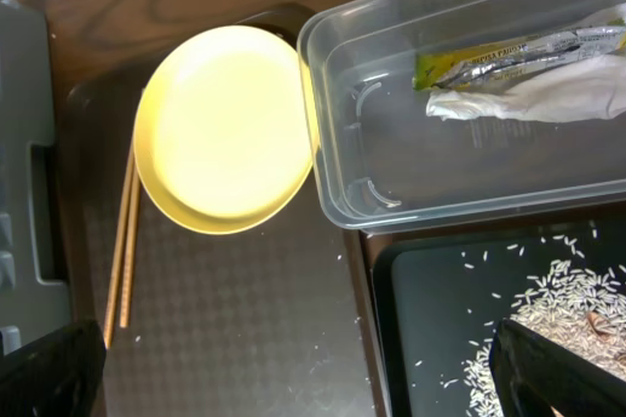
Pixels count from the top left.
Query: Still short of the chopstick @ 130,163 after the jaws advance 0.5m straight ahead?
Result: Nope.
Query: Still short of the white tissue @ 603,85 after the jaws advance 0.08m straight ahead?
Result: Yep.
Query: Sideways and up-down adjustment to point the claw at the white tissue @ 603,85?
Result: Right by 0.202m, then up by 0.039m.
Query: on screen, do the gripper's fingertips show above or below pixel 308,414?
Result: Above.
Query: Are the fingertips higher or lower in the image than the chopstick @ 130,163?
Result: Lower.
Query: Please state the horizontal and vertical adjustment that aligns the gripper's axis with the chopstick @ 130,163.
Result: Left by 0.167m, then down by 0.052m.
